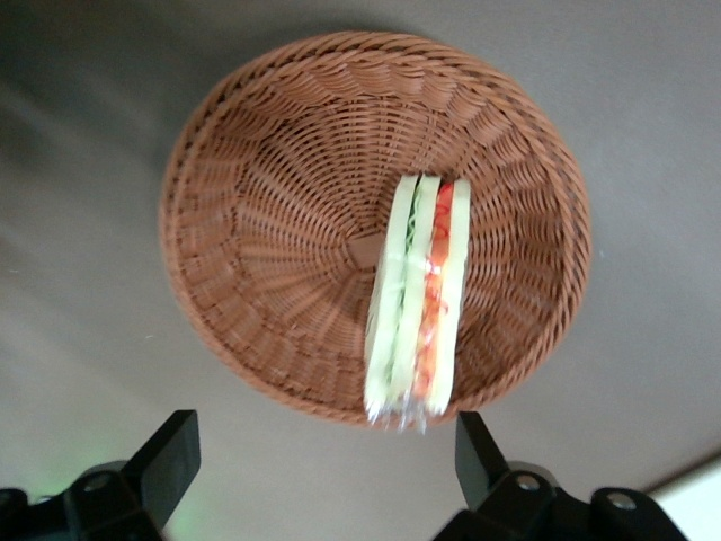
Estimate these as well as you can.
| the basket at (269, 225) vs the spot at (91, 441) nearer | basket at (269, 225) |
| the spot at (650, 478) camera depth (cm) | 43.6 |
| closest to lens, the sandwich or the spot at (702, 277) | sandwich |
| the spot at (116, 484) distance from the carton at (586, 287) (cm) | No carton visible |
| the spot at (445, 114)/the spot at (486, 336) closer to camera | spot at (445, 114) |
